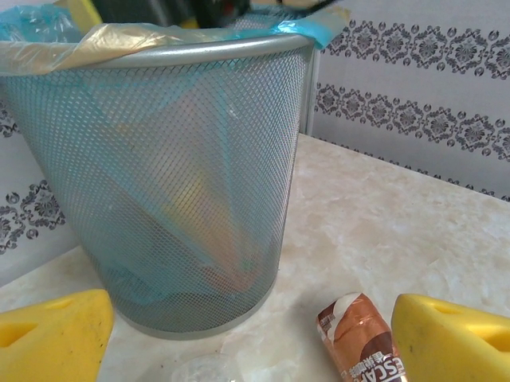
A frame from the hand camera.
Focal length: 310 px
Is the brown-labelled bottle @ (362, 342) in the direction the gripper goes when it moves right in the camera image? yes
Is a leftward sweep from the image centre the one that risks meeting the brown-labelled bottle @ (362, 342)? no
